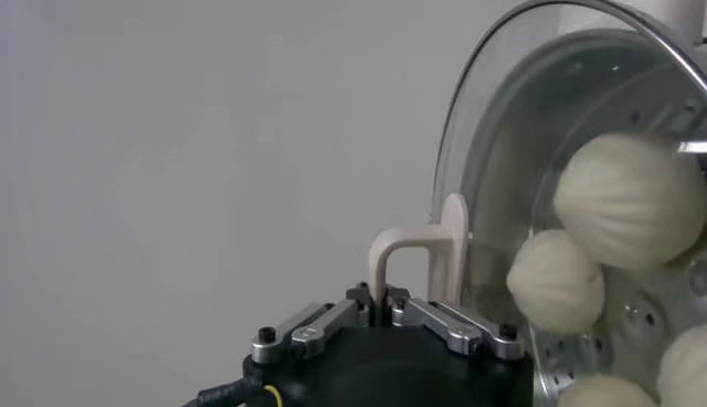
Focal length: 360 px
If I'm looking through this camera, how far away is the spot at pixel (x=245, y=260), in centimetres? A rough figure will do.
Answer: 54
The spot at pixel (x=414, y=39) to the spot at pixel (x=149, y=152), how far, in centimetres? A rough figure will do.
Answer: 41
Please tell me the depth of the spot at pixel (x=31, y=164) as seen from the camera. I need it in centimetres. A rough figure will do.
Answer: 52
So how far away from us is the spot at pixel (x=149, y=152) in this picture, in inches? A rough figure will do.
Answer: 20
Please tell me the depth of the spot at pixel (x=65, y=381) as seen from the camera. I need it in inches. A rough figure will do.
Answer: 22
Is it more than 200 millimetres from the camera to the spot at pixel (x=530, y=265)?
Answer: yes
